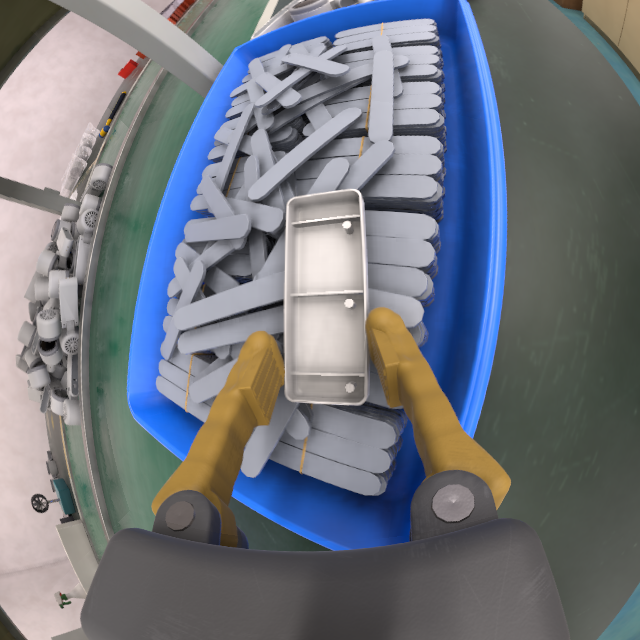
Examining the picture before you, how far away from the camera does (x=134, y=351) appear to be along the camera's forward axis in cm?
23.4

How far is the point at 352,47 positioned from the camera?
174 mm

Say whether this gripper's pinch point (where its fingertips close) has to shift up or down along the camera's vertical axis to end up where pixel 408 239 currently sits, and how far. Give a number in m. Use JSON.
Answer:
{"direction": "up", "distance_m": 0.057}

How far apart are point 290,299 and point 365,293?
4.0cm

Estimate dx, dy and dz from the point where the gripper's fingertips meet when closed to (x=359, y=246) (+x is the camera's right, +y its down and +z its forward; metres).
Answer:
(0.019, -0.051, 0.007)

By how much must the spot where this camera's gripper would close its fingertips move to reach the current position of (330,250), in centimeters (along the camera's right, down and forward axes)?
(0.4, -5.0, 1.1)

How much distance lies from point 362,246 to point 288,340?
0.193 ft

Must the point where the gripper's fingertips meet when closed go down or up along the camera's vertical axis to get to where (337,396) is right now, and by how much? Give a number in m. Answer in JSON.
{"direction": "down", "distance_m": 0.025}

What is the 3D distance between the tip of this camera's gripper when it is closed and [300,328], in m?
0.019

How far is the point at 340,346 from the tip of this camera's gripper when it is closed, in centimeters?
1.0

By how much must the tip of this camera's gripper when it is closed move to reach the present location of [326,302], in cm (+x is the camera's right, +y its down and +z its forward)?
(0.1, -2.2, 0.9)

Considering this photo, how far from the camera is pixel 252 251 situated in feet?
0.597

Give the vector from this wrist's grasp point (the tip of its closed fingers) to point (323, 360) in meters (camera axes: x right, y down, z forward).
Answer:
(0.000, 0.007, 0.008)

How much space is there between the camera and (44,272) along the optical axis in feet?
1.383

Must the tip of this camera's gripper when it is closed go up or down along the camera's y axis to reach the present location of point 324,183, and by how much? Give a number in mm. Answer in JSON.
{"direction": "up", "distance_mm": 94}

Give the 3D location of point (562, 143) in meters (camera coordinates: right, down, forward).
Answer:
(0.188, -0.137, 0.129)

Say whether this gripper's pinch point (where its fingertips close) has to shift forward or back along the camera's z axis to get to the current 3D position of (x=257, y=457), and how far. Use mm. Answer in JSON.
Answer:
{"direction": "forward", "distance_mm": 19}

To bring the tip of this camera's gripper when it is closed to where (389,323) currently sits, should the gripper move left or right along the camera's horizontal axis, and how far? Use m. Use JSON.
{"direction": "right", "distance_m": 0.027}

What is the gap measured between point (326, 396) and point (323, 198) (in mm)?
105

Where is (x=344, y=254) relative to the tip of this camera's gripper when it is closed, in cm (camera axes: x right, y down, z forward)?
(1.1, -4.7, 0.9)
